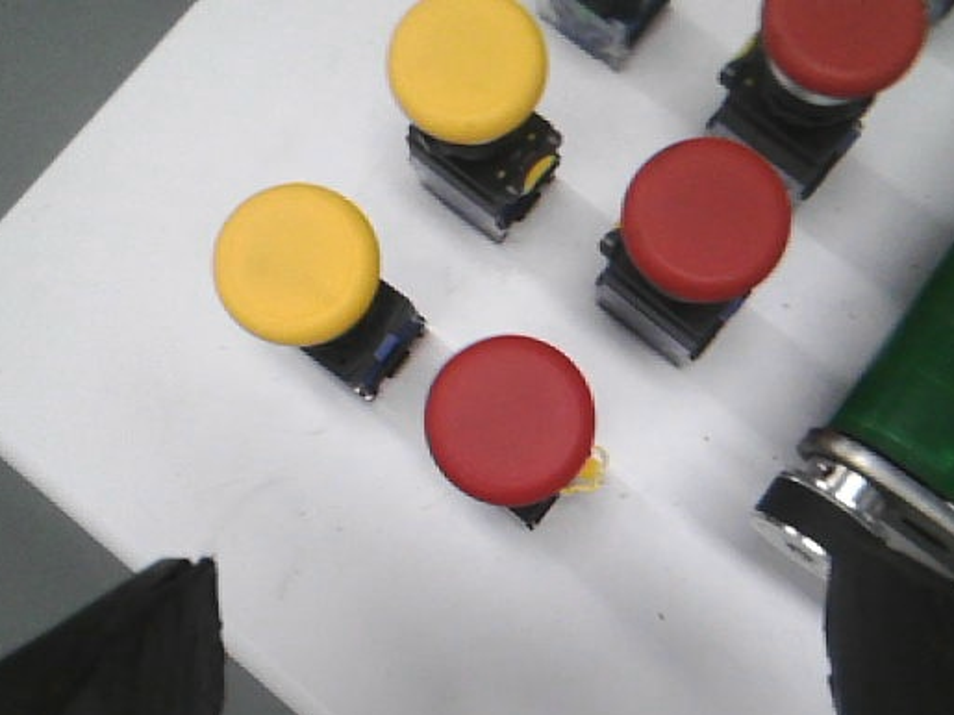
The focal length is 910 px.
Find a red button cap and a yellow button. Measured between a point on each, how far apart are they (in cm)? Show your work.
Red button cap: pixel (843, 47), depth ~ 21.1 cm
Yellow button: pixel (469, 63), depth ~ 21.3 cm
Gap across the image ~ 8.6 cm
Depth gap = 21.3 - 21.1 = 0.2 cm
Distance = sqrt(gap across the image**2 + depth gap**2) = sqrt(8.6**2 + 0.2**2) = 8.6 cm
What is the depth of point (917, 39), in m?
0.211
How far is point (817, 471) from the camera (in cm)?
20.3
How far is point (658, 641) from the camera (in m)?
0.262
